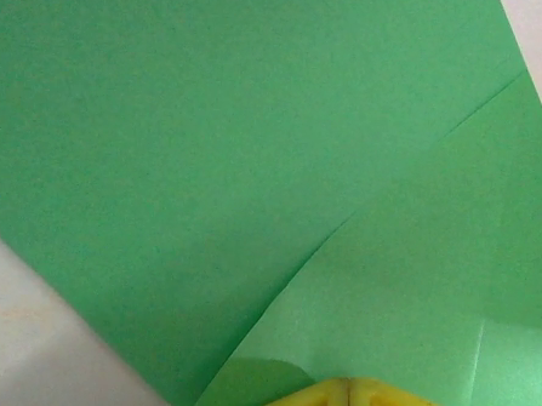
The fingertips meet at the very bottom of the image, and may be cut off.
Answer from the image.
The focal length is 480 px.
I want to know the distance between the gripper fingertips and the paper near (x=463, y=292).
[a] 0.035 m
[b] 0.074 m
a
